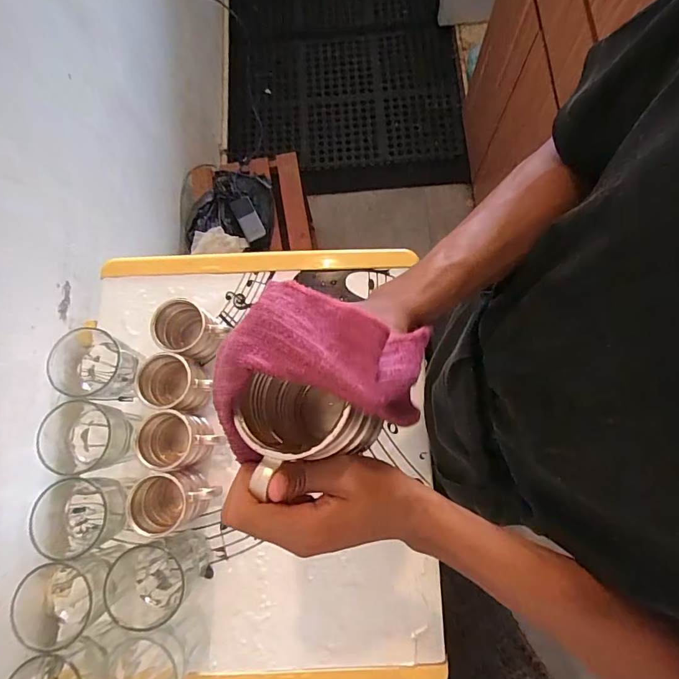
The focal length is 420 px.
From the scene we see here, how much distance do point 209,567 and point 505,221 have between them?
1.899 ft

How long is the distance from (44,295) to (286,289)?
23.49 inches

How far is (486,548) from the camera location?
0.284 meters

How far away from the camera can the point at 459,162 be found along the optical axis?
66.74 inches

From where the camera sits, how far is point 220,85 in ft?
5.231

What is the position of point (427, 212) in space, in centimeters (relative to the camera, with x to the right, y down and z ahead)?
(33.5, -48.3, 158.8)

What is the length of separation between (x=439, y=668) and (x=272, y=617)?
230 mm

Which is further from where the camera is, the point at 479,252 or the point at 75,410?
the point at 75,410

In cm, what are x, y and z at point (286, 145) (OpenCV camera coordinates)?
(-22.4, -83.4, 182.2)

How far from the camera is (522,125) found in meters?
1.206

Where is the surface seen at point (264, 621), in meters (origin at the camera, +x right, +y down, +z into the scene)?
(-0.100, 0.379, 0.575)

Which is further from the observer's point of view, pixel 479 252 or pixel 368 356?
pixel 479 252

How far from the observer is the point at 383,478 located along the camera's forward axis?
277 mm

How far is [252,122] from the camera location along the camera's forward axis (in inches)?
68.13

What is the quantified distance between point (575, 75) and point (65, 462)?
1.213 meters

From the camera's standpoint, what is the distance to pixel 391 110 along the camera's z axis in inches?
67.26

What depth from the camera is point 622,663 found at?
0.270 m

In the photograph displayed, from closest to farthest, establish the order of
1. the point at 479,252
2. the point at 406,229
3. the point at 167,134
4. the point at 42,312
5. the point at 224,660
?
the point at 479,252, the point at 224,660, the point at 42,312, the point at 167,134, the point at 406,229

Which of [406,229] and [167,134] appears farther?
[406,229]

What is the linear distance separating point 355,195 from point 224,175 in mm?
558

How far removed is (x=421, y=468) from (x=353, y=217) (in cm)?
115.6

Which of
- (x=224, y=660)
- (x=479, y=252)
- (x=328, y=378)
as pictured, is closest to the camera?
(x=328, y=378)

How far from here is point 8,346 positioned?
0.599 m
